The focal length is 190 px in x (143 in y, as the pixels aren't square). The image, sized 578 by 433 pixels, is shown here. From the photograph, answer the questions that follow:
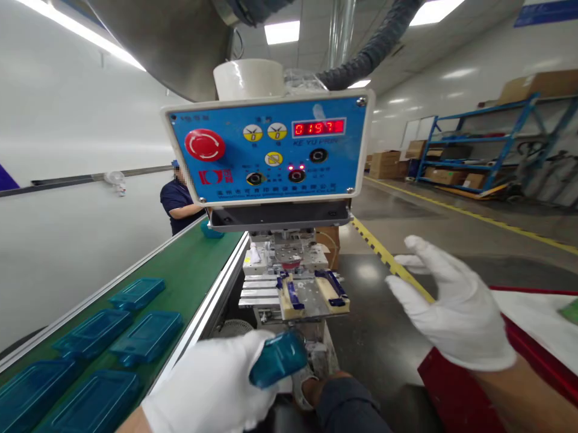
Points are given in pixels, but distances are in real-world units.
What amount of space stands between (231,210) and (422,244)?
0.253 m

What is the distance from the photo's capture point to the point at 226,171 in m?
0.216

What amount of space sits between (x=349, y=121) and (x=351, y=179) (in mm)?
78

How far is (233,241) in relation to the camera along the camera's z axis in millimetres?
965

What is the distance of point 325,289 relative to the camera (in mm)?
473

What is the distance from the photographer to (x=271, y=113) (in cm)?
18.7

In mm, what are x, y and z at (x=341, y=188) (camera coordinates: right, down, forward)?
(64, -46, 239)

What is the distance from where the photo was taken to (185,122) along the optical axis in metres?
0.183

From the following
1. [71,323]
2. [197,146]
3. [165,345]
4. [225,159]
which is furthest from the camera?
[71,323]

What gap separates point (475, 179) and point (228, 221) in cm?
598.0

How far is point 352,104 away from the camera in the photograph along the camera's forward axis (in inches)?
7.46

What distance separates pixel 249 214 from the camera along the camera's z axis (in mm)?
305

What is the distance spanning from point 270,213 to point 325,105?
7.59 inches

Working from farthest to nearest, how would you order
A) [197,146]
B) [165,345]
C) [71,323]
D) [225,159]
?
[71,323] → [165,345] → [225,159] → [197,146]

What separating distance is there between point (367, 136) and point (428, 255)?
0.171m

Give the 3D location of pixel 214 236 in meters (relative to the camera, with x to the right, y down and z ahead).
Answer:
(-0.406, 0.142, 0.986)

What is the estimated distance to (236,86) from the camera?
22.5 centimetres

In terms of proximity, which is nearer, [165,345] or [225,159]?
[225,159]

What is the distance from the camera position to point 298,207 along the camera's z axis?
0.303 meters

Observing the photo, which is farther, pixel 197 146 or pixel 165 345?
pixel 165 345

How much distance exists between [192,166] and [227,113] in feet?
0.273

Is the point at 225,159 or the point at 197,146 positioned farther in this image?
the point at 225,159

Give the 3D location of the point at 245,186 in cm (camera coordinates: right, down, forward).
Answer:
(-5.5, -4.9, 22.8)
